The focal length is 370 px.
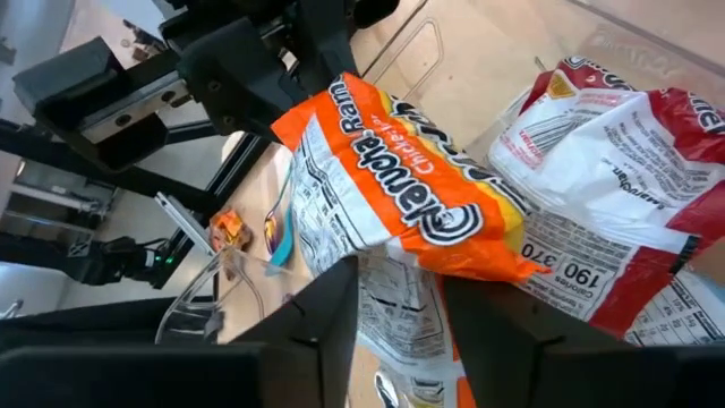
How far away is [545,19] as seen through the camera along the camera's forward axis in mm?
277

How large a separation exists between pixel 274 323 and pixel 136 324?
4.626ft

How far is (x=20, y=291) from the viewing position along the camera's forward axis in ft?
14.531

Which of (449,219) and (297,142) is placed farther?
(297,142)

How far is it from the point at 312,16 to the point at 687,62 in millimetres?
203

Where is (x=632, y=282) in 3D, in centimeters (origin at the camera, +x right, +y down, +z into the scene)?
(9.3, 2.6, 12.5)

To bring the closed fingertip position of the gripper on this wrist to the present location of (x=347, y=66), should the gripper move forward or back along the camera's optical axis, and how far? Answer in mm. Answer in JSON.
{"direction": "forward", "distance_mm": 45}

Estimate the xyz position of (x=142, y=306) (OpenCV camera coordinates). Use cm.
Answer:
(-77.0, 34.8, 125.8)

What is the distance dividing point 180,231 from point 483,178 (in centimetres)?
78.9

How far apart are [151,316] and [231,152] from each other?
90.4cm

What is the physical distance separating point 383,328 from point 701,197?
0.110 m

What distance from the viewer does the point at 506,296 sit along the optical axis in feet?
0.250

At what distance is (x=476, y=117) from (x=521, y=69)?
0.047 m

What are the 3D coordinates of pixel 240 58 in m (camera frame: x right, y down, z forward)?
(-0.048, -0.057, 0.140)

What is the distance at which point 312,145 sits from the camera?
5.11 inches

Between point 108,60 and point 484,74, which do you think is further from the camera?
point 484,74

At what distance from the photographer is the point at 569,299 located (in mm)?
133

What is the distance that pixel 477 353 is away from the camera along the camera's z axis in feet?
0.267

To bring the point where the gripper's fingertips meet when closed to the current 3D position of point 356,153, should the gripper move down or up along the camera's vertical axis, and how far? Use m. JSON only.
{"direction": "up", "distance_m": 0.035}

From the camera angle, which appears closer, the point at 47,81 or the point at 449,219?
the point at 449,219

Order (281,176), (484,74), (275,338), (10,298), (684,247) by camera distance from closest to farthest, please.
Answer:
1. (275,338)
2. (684,247)
3. (484,74)
4. (281,176)
5. (10,298)

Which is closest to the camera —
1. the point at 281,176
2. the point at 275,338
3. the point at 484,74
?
the point at 275,338

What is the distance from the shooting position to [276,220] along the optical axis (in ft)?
1.565

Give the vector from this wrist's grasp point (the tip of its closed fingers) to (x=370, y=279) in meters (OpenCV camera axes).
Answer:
(-0.009, 0.003, -0.004)

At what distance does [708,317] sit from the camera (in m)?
0.126

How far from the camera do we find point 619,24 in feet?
0.764

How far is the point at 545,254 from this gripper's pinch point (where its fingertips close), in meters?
0.062
